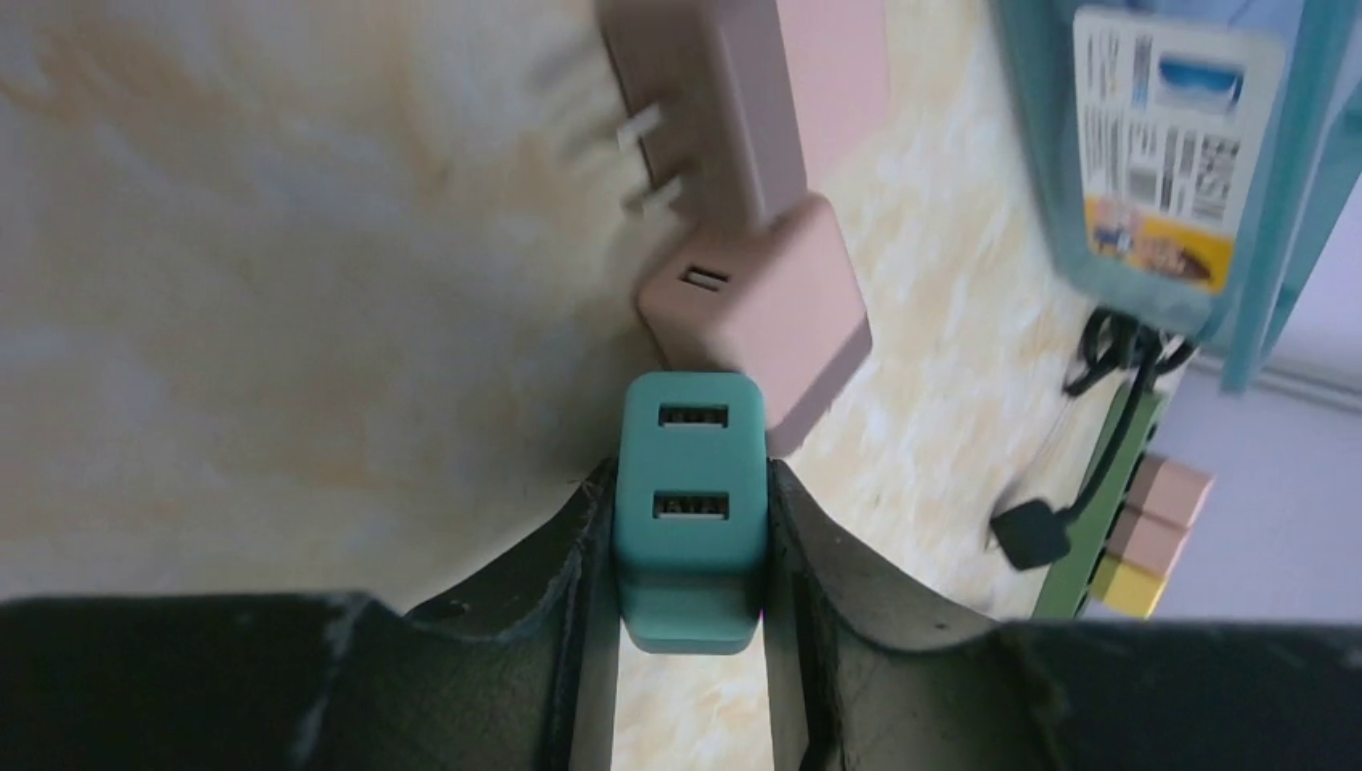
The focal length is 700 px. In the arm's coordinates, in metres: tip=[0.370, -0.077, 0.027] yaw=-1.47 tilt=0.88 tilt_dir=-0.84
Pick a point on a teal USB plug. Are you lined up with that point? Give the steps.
Teal USB plug: pixel (691, 554)
Where the gripper would land if lowered straight down: (641, 449)
Offset right in the picture ≈ -0.026 m (measured in the arm's xy plane; from this camera angle, the point appears right of the landing spot)
Offset up in the picture ≈ 0.007 m (measured in the arm's xy plane; from this camera angle, the point appears below the landing spot)
Picture right, in the arm's axes = (cos(yaw), sin(yaw)) = (cos(-1.47), sin(-1.47)) = (0.101, -0.995)
Picture up, in the arm's axes = (-sin(yaw), cos(yaw)) = (0.995, 0.101)
Move = offset right × picture right + offset up × picture up = -0.026 × (0.101, -0.995) + 0.007 × (0.995, 0.101) = (0.004, 0.027) m
Goal = tip + move = (0.370, -0.077) + (0.004, 0.027) = (0.374, -0.050) m
Distance to move = √(0.004² + 0.027²) = 0.027 m
Lined up (within 0.02 m)? 0.027 ≥ 0.02, so no
